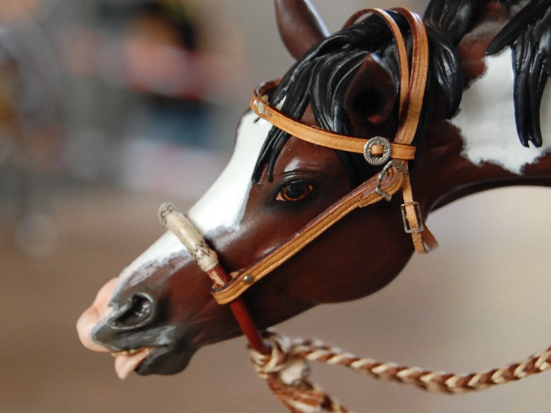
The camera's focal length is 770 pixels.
From the leather bridle at (352, 199) to the metal buckle at (383, 176) it is 5 millimeters.
The twisted rope knot at (280, 361) has a width of 7 millimeters.
The twisted rope knot at (280, 361) sits 122 millimeters from the camera.
The maximum extent of the leather bridle at (352, 199) is roughly 47 millimeters.
